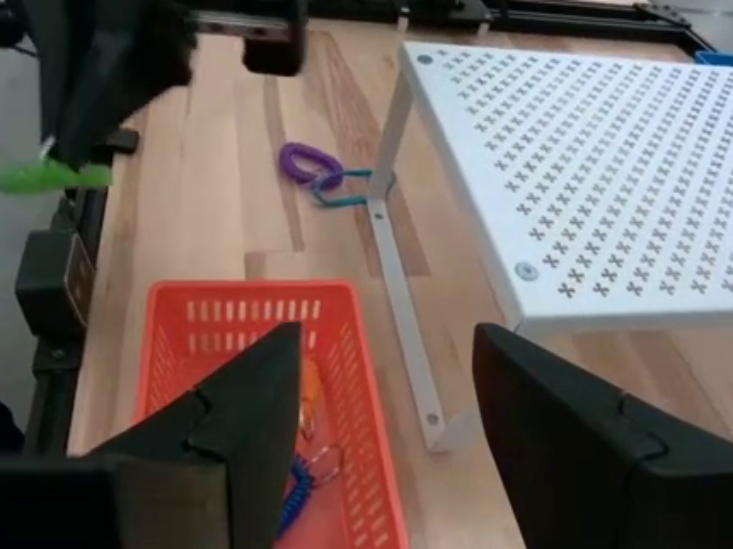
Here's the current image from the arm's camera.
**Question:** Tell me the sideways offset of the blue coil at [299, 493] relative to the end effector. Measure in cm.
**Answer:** Around 2.9 centimeters to the left.

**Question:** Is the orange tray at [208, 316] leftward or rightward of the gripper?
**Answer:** That's left.

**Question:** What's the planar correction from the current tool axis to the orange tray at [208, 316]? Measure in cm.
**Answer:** It's 8.2 centimeters to the left and 8.9 centimeters down in the gripper's frame.

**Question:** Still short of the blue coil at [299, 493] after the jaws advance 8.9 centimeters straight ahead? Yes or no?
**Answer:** yes

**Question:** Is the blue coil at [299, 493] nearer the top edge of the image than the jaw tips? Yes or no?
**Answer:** No.

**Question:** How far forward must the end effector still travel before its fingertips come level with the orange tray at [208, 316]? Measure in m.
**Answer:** About 0.184 meters along the axis.

